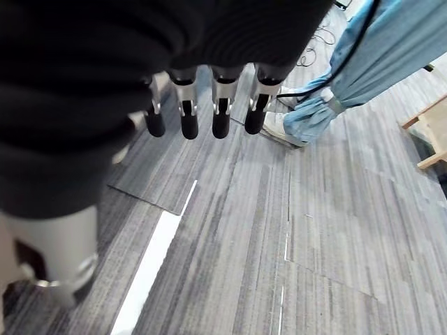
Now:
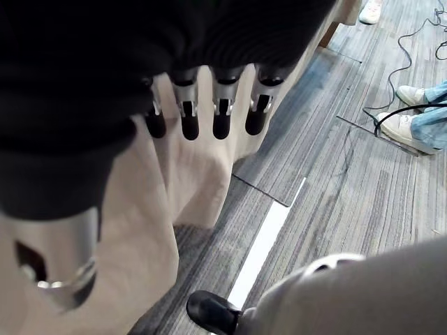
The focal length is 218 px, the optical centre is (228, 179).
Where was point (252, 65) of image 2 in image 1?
on the gripper
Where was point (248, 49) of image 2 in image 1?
on the gripper
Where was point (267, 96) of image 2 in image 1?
on the gripper
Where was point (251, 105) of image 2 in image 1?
moved
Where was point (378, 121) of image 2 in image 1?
moved
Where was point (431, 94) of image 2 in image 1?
moved
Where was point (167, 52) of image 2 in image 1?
on the gripper
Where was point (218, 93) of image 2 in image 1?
on the gripper
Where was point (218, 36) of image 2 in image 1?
on the gripper
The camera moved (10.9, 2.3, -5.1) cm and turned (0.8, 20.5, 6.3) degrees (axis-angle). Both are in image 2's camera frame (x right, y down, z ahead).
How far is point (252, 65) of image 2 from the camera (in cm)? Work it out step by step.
In image 1: it moves with the camera, so can't triangulate
Depth by eye ≈ 7.7 cm
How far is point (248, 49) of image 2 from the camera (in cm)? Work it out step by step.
In image 1: it moves with the camera, so can't triangulate
Depth by eye ≈ 6.8 cm
